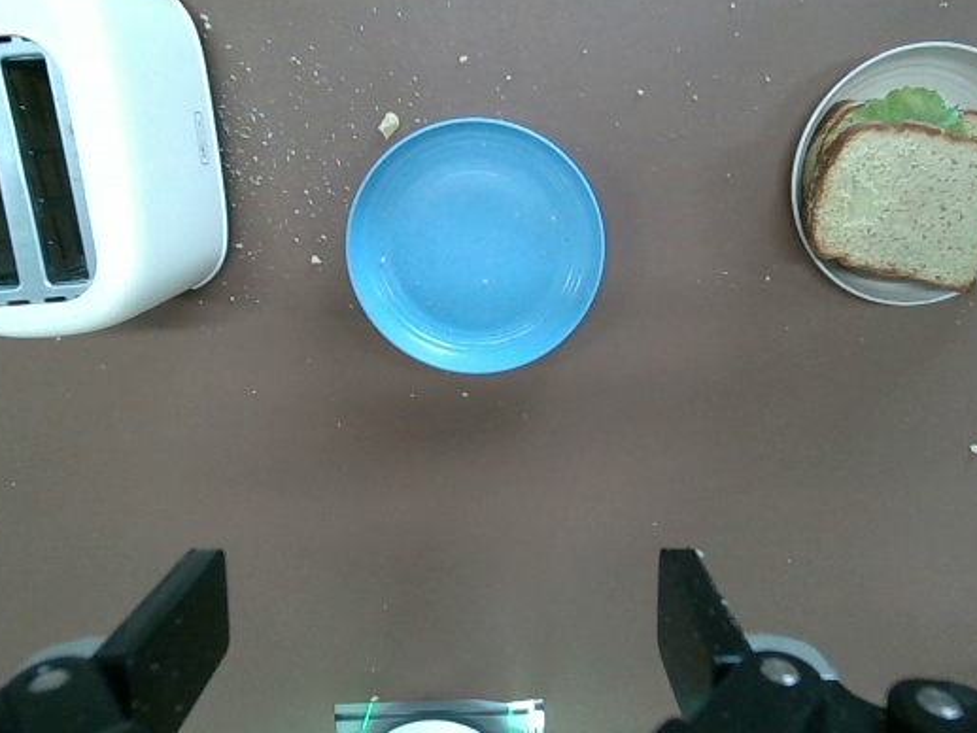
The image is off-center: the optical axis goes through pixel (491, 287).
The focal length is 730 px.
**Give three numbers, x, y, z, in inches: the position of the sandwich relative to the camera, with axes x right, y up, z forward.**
(11.6, 3.1, 20.2)

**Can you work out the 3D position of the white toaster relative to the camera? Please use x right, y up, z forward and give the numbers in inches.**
(-10.4, 4.3, 16.9)

